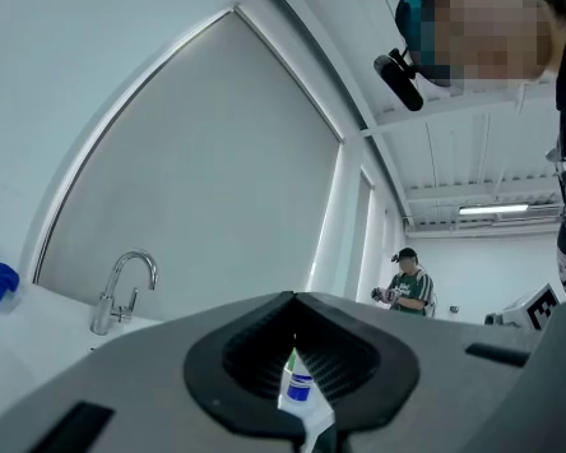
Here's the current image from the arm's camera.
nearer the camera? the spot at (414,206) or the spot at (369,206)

the spot at (369,206)

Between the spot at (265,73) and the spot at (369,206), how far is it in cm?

222.7 cm

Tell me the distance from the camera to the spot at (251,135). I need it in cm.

105.5 cm

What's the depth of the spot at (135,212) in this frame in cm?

64.9 cm

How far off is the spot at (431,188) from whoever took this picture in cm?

284.2 cm

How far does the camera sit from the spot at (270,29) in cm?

98.9 cm

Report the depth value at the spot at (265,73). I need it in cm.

109.7 cm

